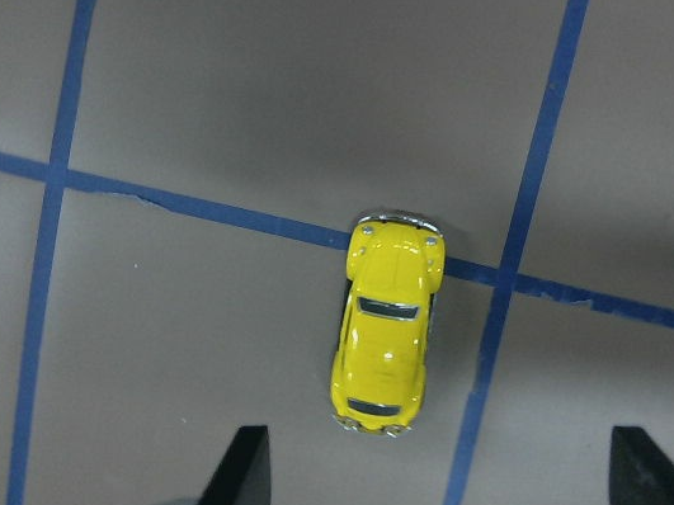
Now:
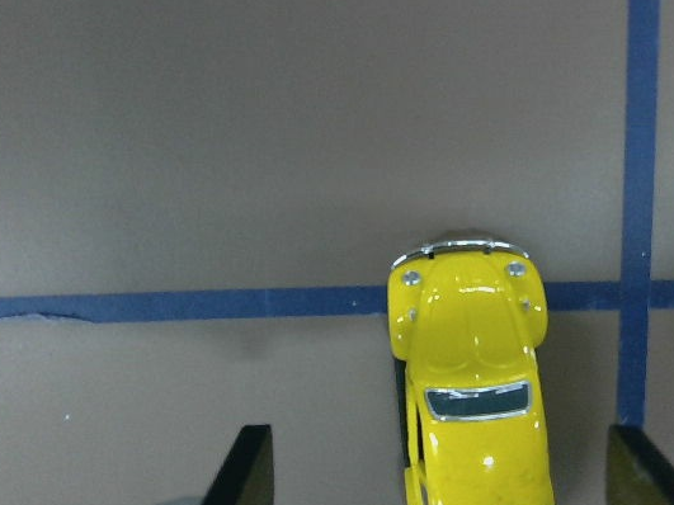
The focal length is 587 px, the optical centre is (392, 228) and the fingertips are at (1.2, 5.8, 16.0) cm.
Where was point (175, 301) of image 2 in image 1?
[223, 210]
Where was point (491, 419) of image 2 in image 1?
[392, 319]
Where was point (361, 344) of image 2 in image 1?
[328, 266]
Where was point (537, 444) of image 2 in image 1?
[415, 342]
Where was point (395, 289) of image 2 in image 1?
[356, 235]
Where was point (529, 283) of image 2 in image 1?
[436, 251]
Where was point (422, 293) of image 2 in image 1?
[371, 241]
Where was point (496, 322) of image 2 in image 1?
[410, 269]
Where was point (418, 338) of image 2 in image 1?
[362, 267]
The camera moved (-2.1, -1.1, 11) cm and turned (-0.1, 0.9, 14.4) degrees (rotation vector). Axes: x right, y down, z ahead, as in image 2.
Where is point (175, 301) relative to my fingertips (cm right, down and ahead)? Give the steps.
Match in image 1: (223, 210)
Lens distortion: small
Without the rotation = (223, 210) rotated by (0.1, -0.9, -14.4) degrees = (214, 253)
Parallax in y = 253 - 301 = -48 px
Pixels from centre = 253 - 228 = 25 px
Depth = (focal length * move down - pixels from centre * move ahead) / parallax = (587 * (-1.1) - 25 * 11) / (-48) = (-645.7 - 275) / (-48) = -920.7 / (-48) = 19.2 cm
Right of the camera = (x - centre x) * depth / focal length = (175 - 392) * 19.2 / 587 = -7.1 cm
Down from the camera = (y - centre y) * depth / focal length = (301 - 228) * 19.2 / 587 = 2.4 cm
Offset = (right, down, depth) - fingertips = (-7.1, 2.4, 19.2) - (1.2, 5.8, 16.0) = (-8.3, -3.4, 3.2) cm
Is that point where the fingertips would close? no
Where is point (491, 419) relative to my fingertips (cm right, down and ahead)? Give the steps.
Match in image 1: (392, 319)
Lens distortion: small
Without the rotation = (392, 319) rotated by (0.1, -0.9, -14.4) degrees = (405, 316)
Parallax in y = 316 - 419 = -103 px
Pixels from centre = 316 - 228 = 88 px
Depth = (focal length * move down - pixels from centre * move ahead) / parallax = (587 * (-1.1) - 88 * 11) / (-103) = (-645.7 - 968) / (-103) = -1613.7 / (-103) = 15.7 cm
Right of the camera = (x - centre x) * depth / focal length = (491 - 392) * 15.7 / 587 = 2.6 cm
Down from the camera = (y - centre y) * depth / focal length = (419 - 228) * 15.7 / 587 = 5.1 cm
Offset = (right, down, depth) - fingertips = (2.6, 5.1, 15.7) - (1.2, 5.8, 16.0) = (1.4, -0.7, -0.3) cm
Is that point where the fingertips would close? yes
